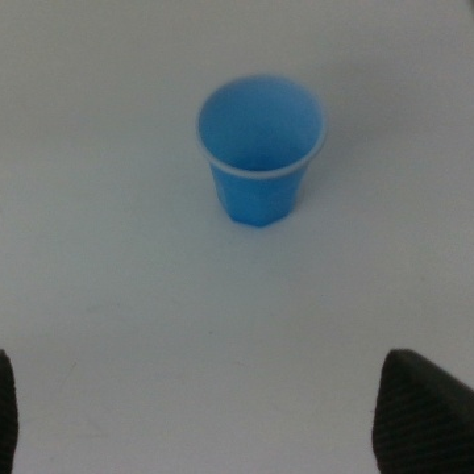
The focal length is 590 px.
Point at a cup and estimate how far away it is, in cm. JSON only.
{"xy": [261, 116], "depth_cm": 34.8}
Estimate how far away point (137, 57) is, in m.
0.458
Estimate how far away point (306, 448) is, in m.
0.309
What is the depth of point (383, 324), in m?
0.335
